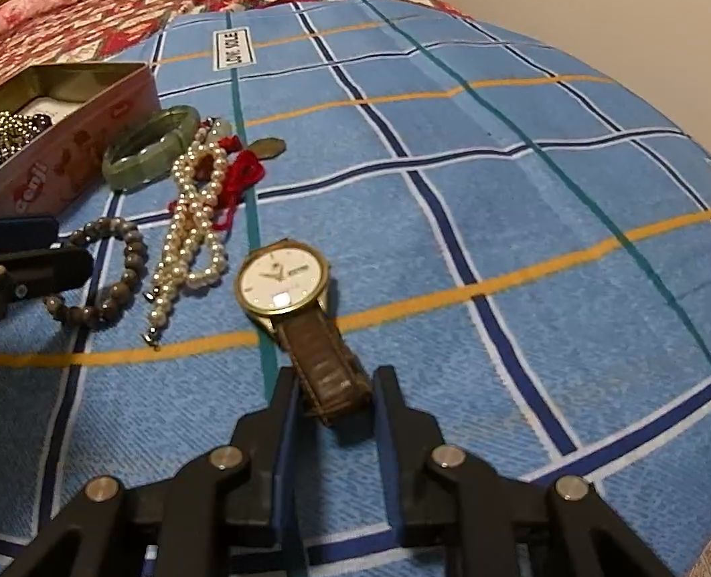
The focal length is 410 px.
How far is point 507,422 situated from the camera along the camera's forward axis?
0.371ft

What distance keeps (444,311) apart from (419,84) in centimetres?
19.0

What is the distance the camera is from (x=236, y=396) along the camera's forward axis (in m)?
0.125

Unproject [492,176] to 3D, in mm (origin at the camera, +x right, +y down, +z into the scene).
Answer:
(68, -55, 190)

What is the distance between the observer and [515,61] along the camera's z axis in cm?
27.9

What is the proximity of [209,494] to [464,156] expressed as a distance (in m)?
0.192

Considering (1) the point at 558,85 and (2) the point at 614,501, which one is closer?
(2) the point at 614,501

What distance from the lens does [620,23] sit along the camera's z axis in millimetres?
837

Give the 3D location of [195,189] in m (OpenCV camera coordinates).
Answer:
(-0.075, -0.046, 0.178)

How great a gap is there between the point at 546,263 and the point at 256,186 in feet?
0.460

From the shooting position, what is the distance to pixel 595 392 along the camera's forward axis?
0.114m

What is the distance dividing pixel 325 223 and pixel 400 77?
0.161 meters

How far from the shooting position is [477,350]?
0.133 metres

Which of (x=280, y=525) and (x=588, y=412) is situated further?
(x=588, y=412)

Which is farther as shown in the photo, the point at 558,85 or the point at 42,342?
the point at 558,85

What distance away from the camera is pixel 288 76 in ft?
0.920

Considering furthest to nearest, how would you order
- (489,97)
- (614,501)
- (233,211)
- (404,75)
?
(404,75), (489,97), (233,211), (614,501)

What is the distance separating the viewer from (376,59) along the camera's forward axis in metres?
0.291

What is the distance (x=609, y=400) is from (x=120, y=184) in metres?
0.248

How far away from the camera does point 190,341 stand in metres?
0.139

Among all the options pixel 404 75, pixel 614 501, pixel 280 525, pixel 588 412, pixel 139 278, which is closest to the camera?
pixel 280 525

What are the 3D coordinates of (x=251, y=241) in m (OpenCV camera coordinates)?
(-0.044, -0.020, 0.171)

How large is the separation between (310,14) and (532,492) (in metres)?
0.462
